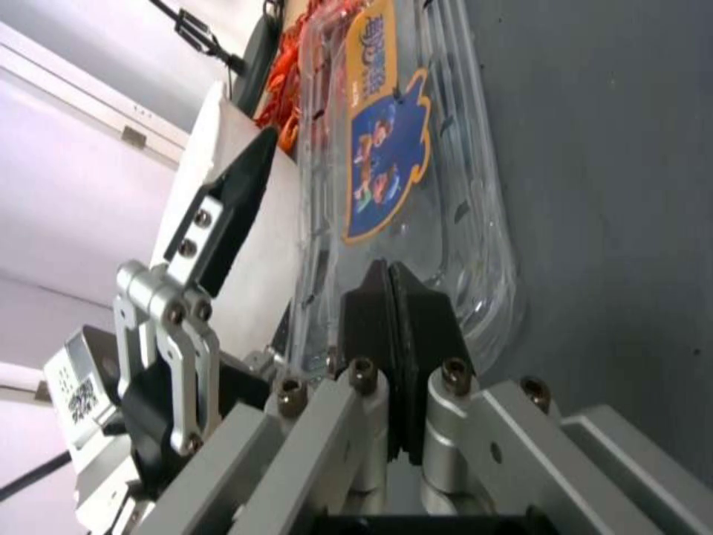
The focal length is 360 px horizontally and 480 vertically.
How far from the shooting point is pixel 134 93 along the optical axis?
94.6cm

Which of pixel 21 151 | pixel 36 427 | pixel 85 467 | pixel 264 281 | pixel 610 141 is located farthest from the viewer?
pixel 21 151

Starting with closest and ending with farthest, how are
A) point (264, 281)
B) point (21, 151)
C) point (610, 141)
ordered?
point (610, 141)
point (264, 281)
point (21, 151)

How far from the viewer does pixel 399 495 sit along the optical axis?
6.49 inches

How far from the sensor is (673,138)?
4.30 inches

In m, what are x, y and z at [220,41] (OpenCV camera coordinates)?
(-0.305, -0.386, 0.805)

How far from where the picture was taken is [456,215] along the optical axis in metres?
0.169

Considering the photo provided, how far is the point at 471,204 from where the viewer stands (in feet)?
0.540

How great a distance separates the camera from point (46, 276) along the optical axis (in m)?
0.888

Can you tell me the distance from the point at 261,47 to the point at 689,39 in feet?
1.945

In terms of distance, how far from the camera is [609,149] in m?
0.124

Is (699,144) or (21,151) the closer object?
(699,144)

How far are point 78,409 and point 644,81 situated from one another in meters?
0.249

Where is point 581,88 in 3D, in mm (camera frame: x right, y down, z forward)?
(88, -53, 137)

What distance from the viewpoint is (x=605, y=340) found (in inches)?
4.39

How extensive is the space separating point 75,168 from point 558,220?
0.965m

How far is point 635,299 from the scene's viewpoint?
10.8 centimetres

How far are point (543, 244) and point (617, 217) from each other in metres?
0.025

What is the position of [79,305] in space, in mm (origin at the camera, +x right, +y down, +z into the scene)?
(-715, 69, 923)

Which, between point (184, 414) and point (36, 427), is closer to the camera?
point (184, 414)

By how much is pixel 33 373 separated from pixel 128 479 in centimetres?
67.7

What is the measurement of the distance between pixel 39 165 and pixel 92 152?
123 mm

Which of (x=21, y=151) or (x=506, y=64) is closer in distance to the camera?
(x=506, y=64)
